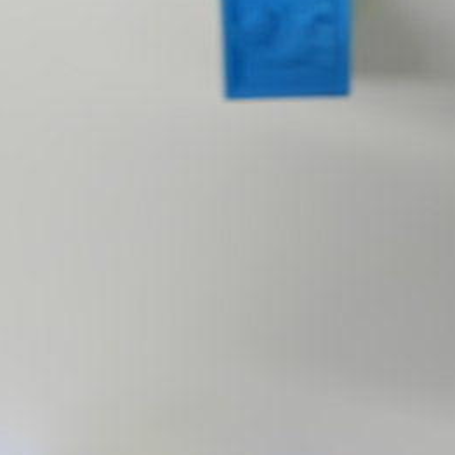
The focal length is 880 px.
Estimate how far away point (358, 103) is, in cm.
46.8
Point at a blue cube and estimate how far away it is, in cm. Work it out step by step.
Pixel: (285, 6)
Opposite edges: (222, 29), (349, 25)
Apparent size = √((349 − 222)² + (29 − 25)²) = 127 px
True size ≈ 5.2 cm
Distance = focal length × true size / apparent size = 880 × 5.2 / 127 = 36.0 cm
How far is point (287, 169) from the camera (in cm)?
47.9
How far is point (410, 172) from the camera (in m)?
0.478
